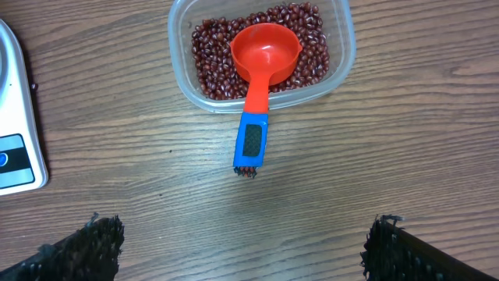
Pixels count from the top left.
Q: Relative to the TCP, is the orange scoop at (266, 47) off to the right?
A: Yes
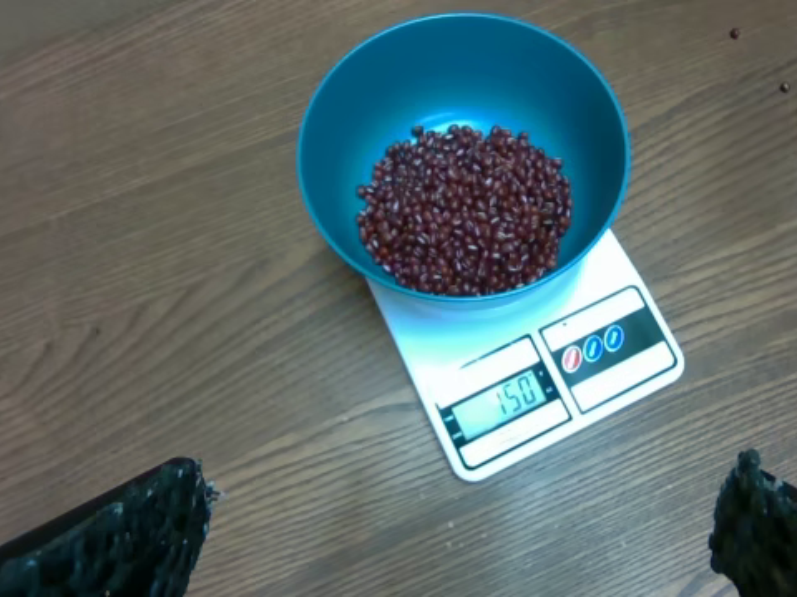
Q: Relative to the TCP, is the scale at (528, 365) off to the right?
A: Yes
